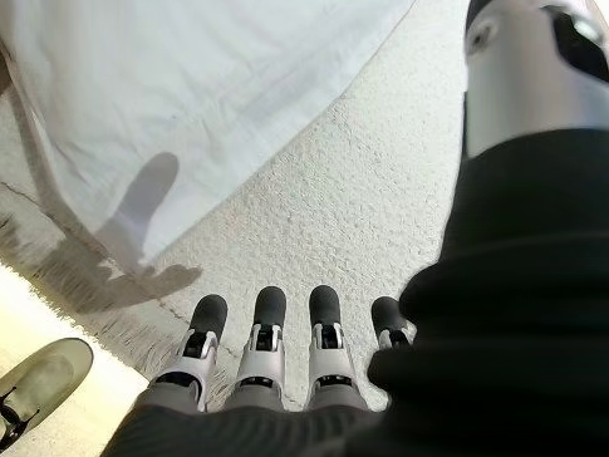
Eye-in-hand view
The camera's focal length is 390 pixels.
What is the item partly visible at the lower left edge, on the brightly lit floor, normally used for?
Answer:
It looks like a shoe or slipper, which is worn on the foot.
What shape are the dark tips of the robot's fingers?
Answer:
Rounded, like small capsules
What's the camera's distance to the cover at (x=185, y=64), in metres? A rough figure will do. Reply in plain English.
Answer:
The camera is 0.28 m from the cover at (x=185, y=64).
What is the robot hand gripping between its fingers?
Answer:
Nothing that can be seen
